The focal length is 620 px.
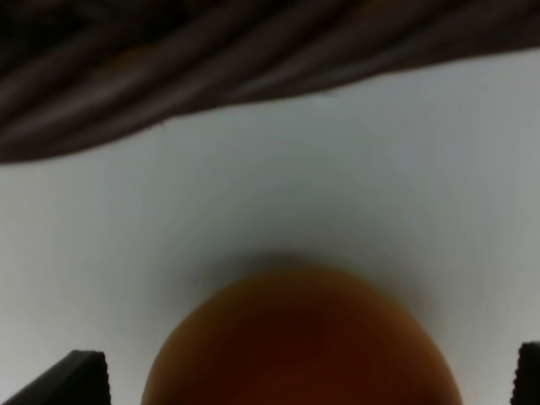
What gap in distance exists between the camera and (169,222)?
0.458 feet

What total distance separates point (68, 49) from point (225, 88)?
0.03 metres

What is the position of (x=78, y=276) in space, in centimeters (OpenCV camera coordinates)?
(-4.3, 1.7, 14.2)

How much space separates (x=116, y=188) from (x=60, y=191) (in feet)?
0.04

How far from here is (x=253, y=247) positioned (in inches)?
5.53

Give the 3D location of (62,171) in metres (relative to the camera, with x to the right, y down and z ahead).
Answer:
(-0.045, -0.007, 0.136)

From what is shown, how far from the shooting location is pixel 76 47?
12.4 centimetres

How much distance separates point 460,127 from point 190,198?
2.43 inches

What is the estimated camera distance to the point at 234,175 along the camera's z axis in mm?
137

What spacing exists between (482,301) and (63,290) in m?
0.10

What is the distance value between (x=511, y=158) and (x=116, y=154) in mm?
87

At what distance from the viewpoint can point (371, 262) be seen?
0.14 metres

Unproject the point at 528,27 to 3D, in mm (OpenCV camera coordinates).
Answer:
(53, -36, 126)

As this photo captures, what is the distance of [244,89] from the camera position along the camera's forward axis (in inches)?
5.11

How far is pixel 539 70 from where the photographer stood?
13.2 cm

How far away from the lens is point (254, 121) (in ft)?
0.44

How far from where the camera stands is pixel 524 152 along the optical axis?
0.447 feet

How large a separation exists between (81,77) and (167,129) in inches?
0.79
